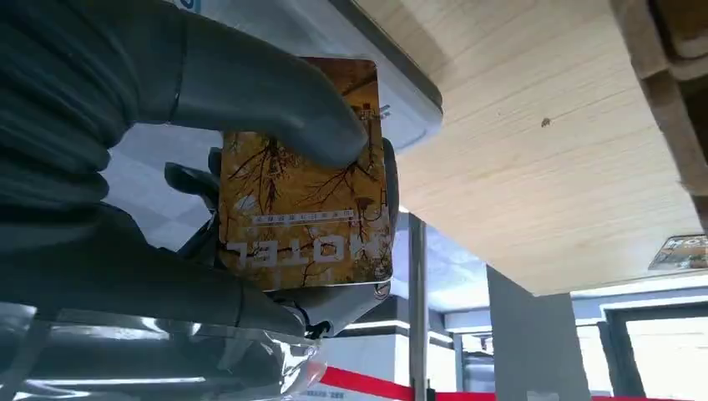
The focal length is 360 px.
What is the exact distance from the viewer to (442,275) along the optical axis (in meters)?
2.626

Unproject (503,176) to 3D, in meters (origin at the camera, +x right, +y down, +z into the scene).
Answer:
(0.101, -0.018, 0.244)

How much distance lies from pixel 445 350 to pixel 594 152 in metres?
3.655

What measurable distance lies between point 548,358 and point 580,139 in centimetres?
83.1

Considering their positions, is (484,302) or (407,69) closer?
(407,69)

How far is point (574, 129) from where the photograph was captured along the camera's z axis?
0.201 metres

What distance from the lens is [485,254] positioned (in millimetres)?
367

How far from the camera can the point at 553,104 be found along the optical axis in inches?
7.29

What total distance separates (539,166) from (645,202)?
100mm

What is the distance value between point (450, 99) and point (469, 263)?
233.5 centimetres

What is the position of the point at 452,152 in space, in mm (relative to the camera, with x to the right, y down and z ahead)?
(61, -32, 225)

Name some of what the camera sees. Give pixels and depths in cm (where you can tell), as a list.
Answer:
- flat grey sensor [391,88]: 15.0 cm
- card [306,188]

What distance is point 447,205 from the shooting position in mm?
286

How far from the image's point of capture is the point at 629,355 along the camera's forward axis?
8.752 ft

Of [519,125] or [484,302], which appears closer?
[519,125]

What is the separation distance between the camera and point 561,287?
0.442m

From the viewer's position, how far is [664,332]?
8.607ft

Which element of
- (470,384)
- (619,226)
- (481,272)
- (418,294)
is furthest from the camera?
(470,384)
